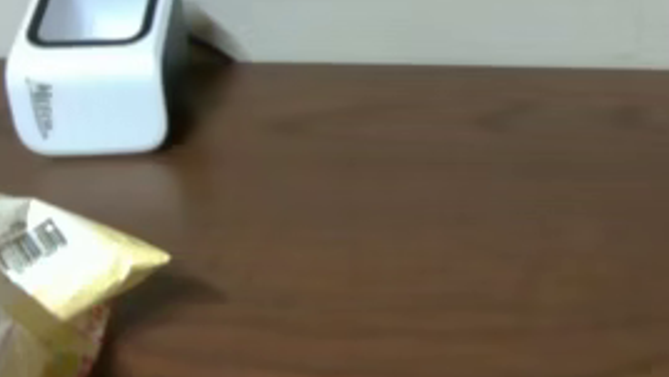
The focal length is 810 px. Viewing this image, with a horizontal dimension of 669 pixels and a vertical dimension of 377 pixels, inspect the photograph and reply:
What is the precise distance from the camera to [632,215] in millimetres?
417

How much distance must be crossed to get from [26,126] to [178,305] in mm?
184

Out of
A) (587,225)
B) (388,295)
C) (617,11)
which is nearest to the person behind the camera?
(388,295)

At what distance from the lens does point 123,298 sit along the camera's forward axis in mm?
402

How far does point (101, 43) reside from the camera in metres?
0.50

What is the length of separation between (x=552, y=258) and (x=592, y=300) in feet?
0.12

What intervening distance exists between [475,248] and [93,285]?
0.18 m

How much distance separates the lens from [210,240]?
43.4cm

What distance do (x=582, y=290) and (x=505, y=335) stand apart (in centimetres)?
4.9

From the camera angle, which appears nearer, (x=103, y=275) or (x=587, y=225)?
(x=103, y=275)

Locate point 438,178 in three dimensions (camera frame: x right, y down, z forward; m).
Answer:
(0.062, -0.006, 0.469)

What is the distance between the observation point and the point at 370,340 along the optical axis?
0.36 m

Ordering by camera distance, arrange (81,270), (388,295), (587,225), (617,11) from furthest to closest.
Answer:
(617,11)
(587,225)
(388,295)
(81,270)

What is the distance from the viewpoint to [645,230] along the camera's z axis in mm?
405

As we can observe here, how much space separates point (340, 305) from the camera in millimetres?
379

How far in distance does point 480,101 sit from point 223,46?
205mm

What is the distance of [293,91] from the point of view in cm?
58.7

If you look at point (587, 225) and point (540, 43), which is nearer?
point (587, 225)

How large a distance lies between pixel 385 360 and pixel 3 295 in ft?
0.48

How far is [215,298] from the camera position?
1.294 feet

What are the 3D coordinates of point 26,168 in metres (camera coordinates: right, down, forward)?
(-0.177, -0.012, 0.518)

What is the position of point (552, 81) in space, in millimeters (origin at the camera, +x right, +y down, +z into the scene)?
(158, -78, 569)

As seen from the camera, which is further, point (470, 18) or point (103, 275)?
point (470, 18)
